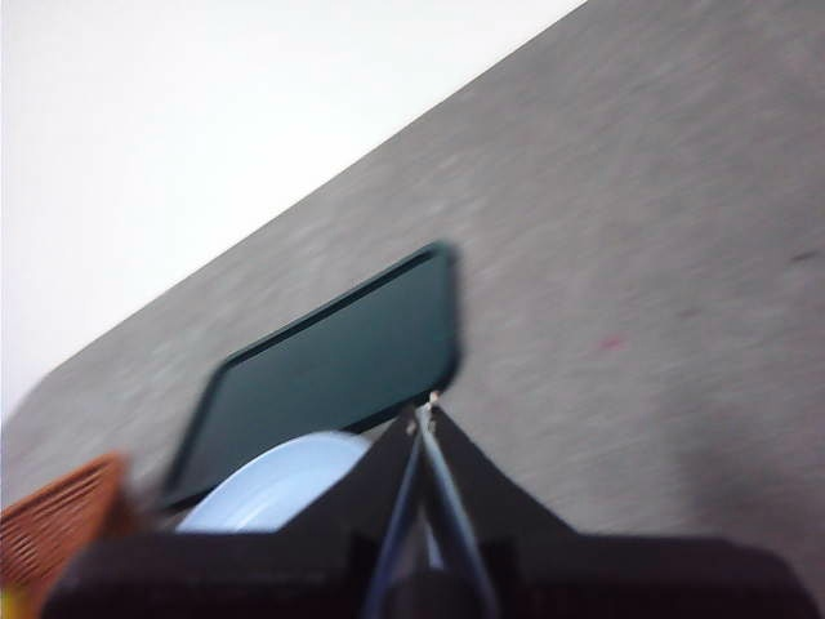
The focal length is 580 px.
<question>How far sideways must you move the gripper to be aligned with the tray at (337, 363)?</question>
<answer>63 millimeters to the left.</answer>
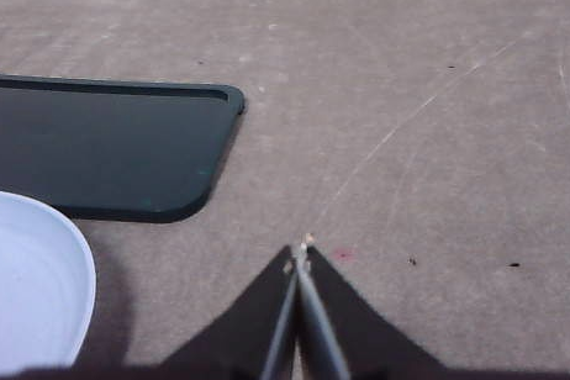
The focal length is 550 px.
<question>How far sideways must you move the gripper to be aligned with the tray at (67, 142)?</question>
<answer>161 millimeters to the left.</answer>
